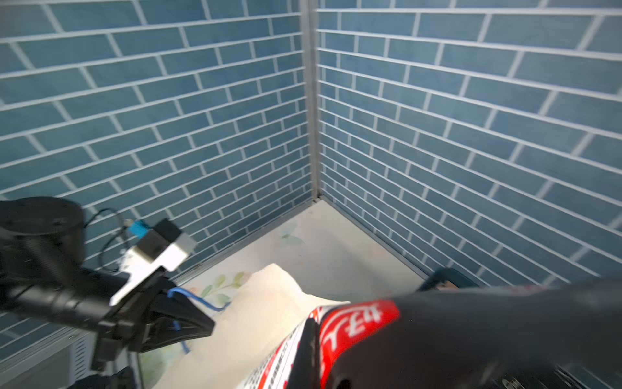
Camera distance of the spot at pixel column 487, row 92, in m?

approx. 0.40 m

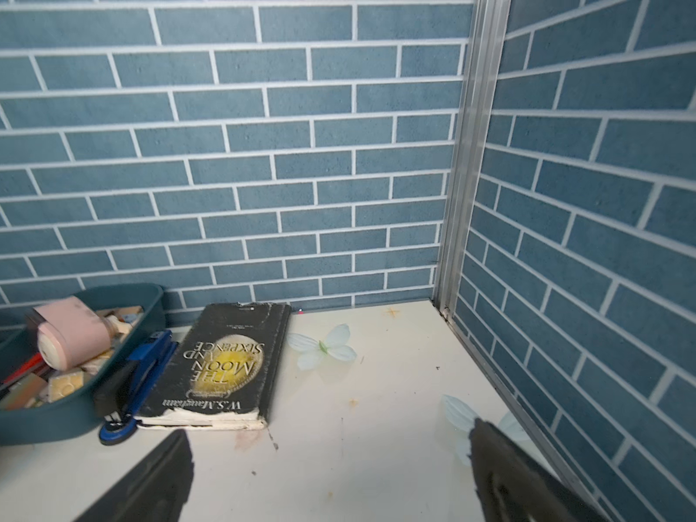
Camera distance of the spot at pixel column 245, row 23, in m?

approx. 0.37 m

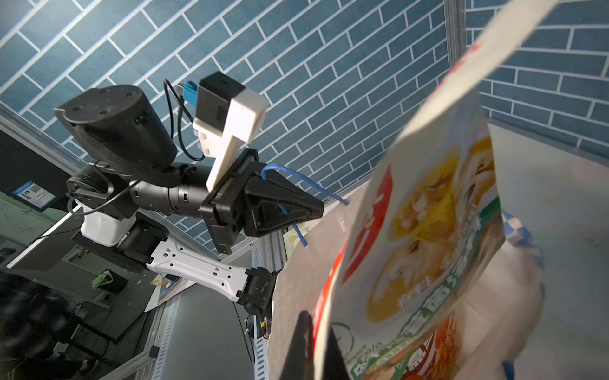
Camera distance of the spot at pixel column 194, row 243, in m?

approx. 0.77 m

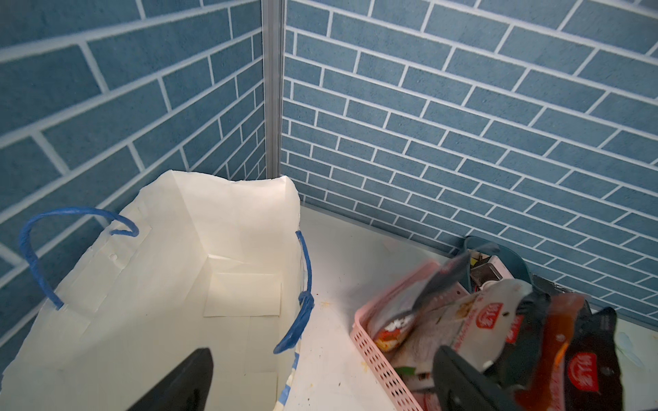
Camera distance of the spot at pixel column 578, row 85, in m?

approx. 0.37 m

